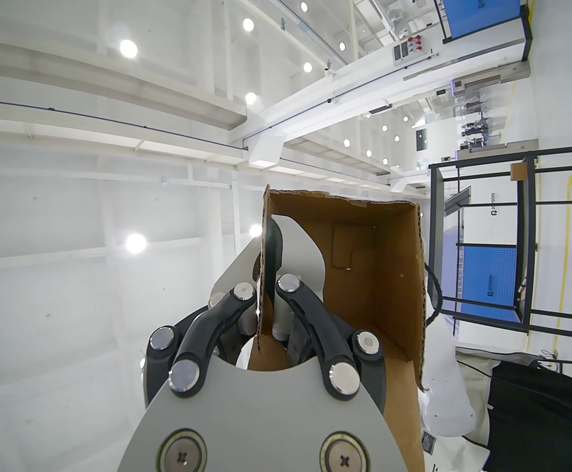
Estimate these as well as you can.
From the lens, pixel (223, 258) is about 5.34 meters away.
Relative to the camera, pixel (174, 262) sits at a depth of 4.68 meters.
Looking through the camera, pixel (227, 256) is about 5.40 meters away.
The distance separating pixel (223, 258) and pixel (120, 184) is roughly 2.62 meters.
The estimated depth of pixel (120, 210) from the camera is 4.03 meters.
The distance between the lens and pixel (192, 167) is 4.80 meters.
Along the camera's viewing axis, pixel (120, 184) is 4.01 meters out.
